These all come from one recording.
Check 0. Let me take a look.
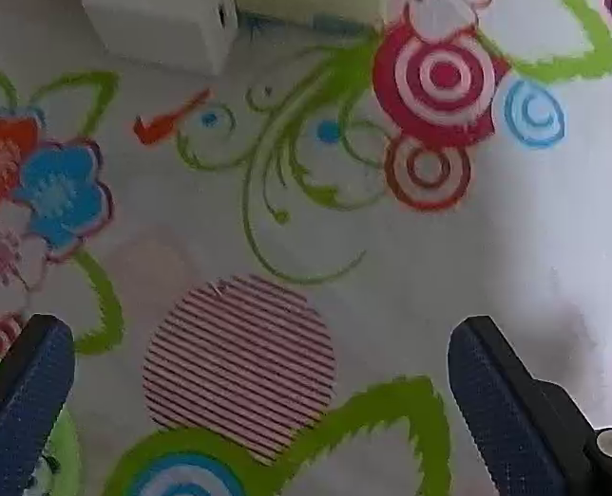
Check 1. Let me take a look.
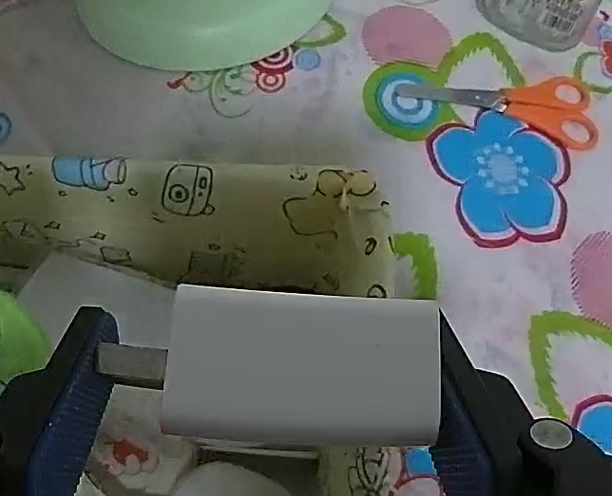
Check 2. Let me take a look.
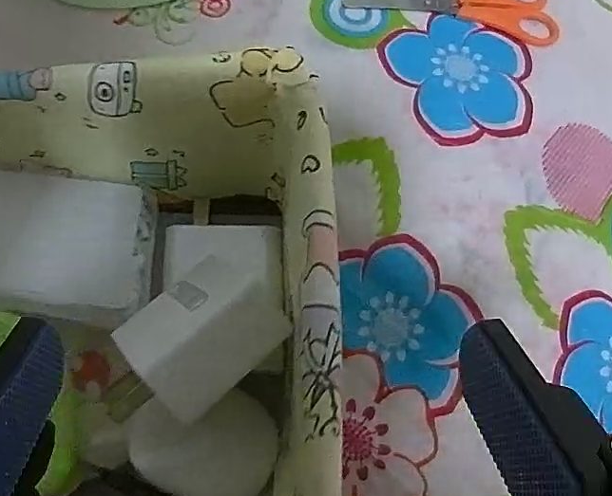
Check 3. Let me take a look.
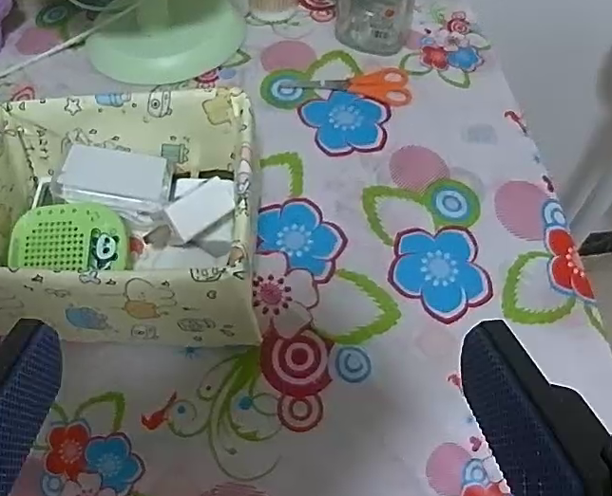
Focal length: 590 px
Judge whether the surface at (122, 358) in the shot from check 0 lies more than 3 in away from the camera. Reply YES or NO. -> YES
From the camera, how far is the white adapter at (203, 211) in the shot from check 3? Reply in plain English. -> The camera sees the white adapter at (203, 211) in the shot from check 3 at a depth of 14.8 in.
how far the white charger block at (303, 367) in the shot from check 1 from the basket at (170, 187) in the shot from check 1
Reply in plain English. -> distance from the white charger block at (303, 367) in the shot from check 1 to the basket at (170, 187) in the shot from check 1 is roughly 4.4 in
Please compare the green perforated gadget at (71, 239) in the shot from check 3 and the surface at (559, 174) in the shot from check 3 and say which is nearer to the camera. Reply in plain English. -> Looking at the green perforated gadget at (71, 239) in the shot from check 3 and the surface at (559, 174) in the shot from check 3, what sits nearer the lens is the green perforated gadget at (71, 239) in the shot from check 3.
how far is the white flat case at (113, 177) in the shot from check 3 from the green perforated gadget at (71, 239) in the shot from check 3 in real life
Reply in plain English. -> Straight-line distance, the green perforated gadget at (71, 239) in the shot from check 3 to the white flat case at (113, 177) in the shot from check 3: 2.2 in.
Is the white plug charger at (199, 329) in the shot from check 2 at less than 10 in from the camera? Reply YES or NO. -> YES
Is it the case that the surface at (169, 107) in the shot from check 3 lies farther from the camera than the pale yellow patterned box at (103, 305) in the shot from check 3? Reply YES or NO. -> YES
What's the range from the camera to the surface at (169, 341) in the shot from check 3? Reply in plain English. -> The surface at (169, 341) in the shot from check 3 lies at roughly 14.7 in from the camera.
